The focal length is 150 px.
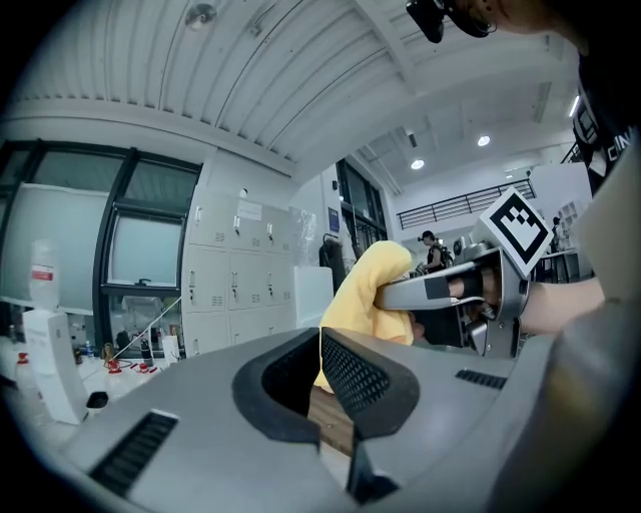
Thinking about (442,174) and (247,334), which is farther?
(442,174)

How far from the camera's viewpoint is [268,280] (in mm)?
1276

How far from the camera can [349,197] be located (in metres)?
4.036

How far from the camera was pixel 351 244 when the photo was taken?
2173 mm

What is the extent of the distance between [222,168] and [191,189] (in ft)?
1.697

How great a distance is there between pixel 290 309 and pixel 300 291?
0.650 ft

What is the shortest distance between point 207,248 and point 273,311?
0.740 meters

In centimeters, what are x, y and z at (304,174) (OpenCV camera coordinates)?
(-22.4, -120.1, 212.7)

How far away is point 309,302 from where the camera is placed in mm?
1491

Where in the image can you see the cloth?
(371, 292)

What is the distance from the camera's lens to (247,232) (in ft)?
3.932

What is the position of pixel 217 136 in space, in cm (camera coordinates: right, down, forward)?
(-121.7, -140.8, 133.5)

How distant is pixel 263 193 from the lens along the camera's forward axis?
74.23 inches

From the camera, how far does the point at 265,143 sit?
174.5cm

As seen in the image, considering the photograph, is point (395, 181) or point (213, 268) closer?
point (213, 268)

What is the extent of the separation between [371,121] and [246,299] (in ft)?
7.138

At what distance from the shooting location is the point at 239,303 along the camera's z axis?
3.485 ft

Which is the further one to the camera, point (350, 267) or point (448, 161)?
point (448, 161)
